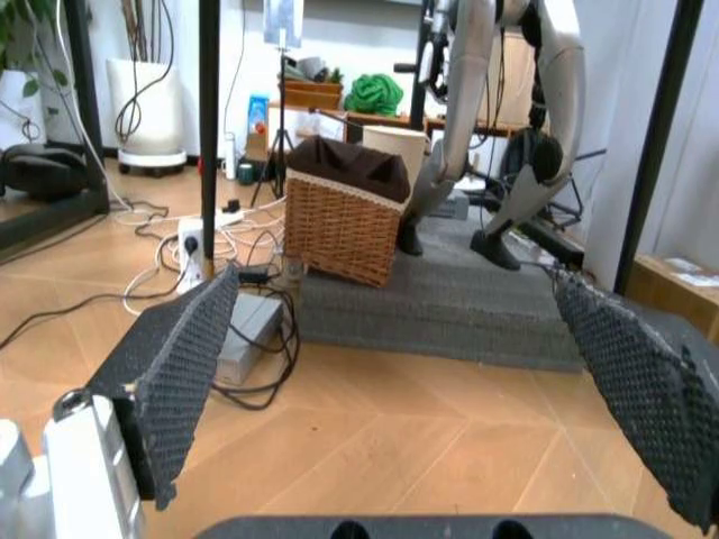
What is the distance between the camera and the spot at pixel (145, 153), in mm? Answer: 2169 mm
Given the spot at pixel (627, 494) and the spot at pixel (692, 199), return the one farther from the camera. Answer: the spot at pixel (692, 199)
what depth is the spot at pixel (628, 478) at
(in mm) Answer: 694 mm
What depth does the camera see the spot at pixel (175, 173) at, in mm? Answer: 2383 mm
